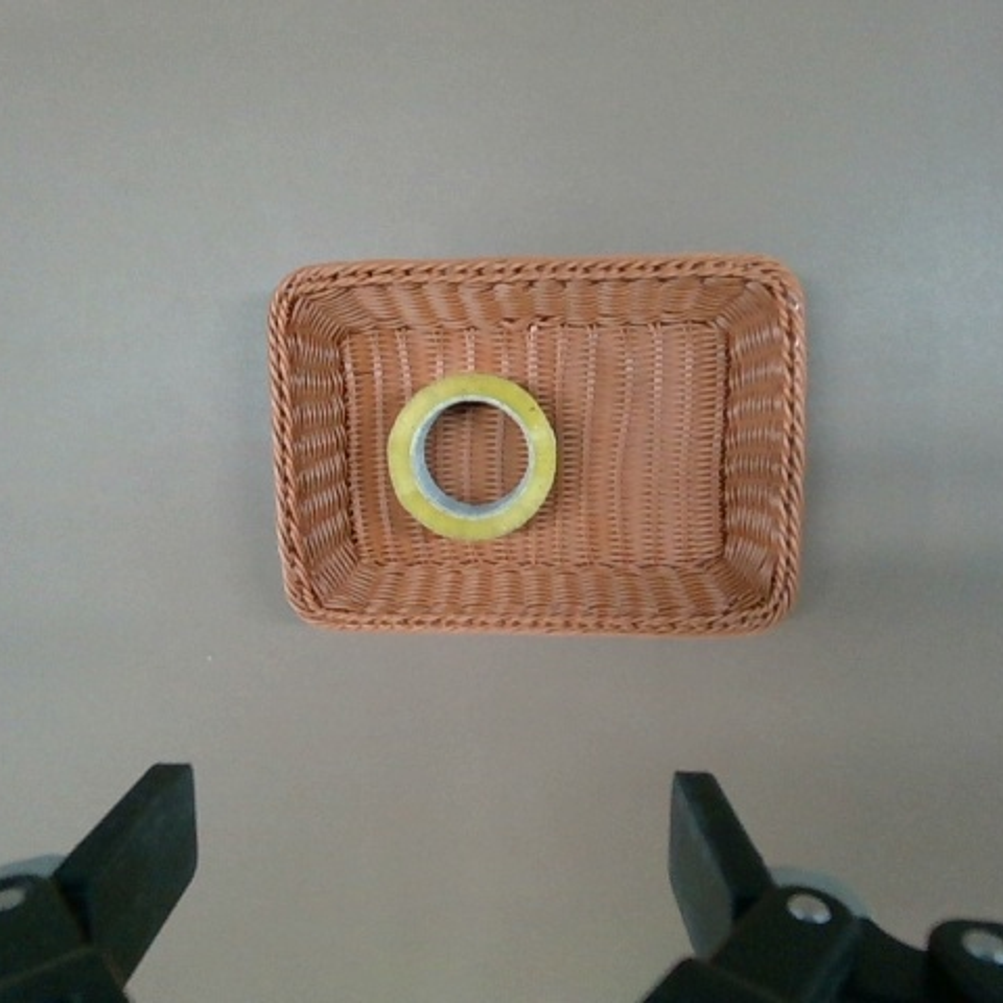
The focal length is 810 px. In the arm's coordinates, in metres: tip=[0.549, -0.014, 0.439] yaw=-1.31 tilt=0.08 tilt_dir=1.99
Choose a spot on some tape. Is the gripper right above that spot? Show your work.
Tape: at (458, 521)
Going straight down, the gripper lands at: (520, 534)
Error right in the picture ≈ -0.039 m
Error up in the picture ≈ 0.016 m
Picture right, in the arm's axes = (cos(yaw), sin(yaw)) = (cos(-1.31), sin(-1.31)) = (0.258, -0.966)
Picture up, in the arm's axes = (-sin(yaw), cos(yaw)) = (0.966, 0.258)
Move = error right × picture right + error up × picture up = -0.039 × (0.258, -0.966) + 0.016 × (0.966, 0.258) = (0.005, 0.042) m
New position = tip + move = (0.549, -0.014) + (0.005, 0.042) = (0.554, 0.028) m
Length of the move = √(0.005² + 0.042²) = 0.042 m
Lined up (within 0.02 m)? 0.042 ≥ 0.02, so no
